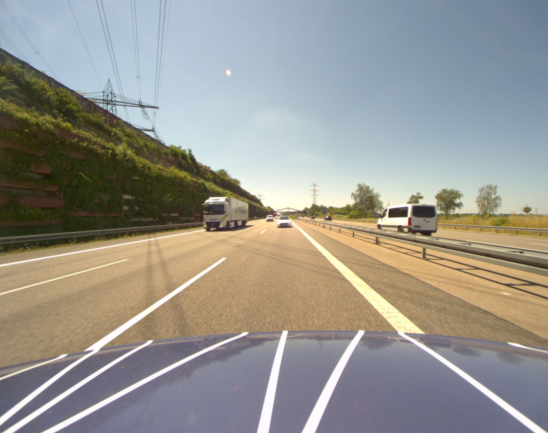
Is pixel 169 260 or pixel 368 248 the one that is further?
pixel 368 248

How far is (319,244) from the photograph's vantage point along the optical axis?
1197cm

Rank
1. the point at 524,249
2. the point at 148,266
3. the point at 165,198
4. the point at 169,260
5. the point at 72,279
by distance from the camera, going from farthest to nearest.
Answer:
1. the point at 165,198
2. the point at 524,249
3. the point at 169,260
4. the point at 148,266
5. the point at 72,279

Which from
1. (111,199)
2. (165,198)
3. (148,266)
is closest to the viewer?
(148,266)

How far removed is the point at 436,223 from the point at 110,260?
51.9 ft

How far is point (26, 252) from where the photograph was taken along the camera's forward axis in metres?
12.3

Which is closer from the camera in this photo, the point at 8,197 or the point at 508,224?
the point at 8,197

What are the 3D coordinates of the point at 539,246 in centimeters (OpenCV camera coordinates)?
(1519, 173, 1204)

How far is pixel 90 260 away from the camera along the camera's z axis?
31.7ft

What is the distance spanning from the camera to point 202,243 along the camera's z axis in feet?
47.8

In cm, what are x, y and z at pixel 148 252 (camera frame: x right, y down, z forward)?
(-610, 178, 1137)

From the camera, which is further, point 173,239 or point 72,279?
point 173,239

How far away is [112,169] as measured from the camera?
75.5 ft

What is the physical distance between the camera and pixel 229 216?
26950 millimetres

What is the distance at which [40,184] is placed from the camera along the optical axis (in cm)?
1649

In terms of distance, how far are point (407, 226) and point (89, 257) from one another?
58.8 ft

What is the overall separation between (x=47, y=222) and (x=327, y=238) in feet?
63.0

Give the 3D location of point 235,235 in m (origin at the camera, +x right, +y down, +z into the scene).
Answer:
(-3.33, 1.67, 20.28)

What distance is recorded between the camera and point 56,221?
56.0ft

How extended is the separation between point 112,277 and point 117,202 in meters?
19.8

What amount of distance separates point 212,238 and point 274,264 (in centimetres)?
1125

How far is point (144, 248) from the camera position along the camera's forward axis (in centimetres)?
1278

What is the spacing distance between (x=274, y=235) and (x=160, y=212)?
18754 millimetres
